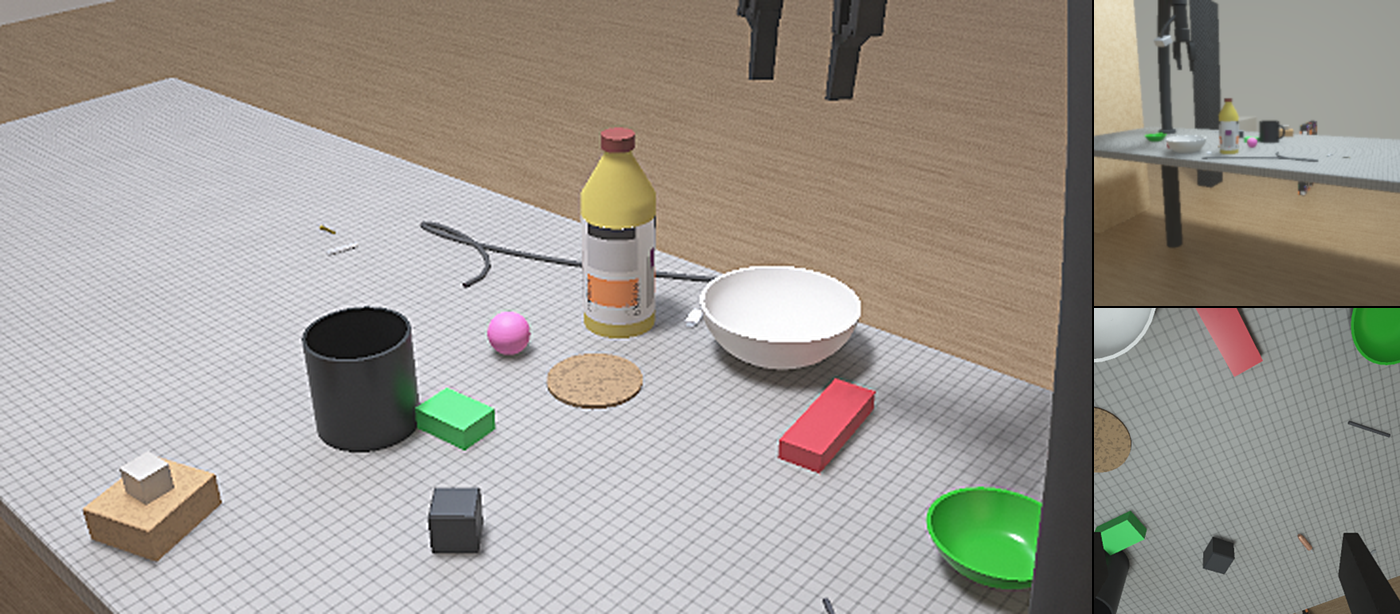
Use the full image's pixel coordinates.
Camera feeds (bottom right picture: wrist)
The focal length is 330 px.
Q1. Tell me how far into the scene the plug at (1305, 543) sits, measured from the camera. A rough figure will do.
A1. 50 centimetres

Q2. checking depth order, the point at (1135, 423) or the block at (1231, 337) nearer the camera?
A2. The block at (1231, 337)

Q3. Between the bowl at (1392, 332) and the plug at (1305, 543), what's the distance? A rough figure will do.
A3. 31 centimetres

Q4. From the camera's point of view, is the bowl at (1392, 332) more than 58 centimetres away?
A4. No

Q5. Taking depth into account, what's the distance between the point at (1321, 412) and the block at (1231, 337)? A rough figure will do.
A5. 14 centimetres

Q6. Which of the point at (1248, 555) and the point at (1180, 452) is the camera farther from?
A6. The point at (1248, 555)

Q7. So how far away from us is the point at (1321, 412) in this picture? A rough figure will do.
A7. 41 centimetres

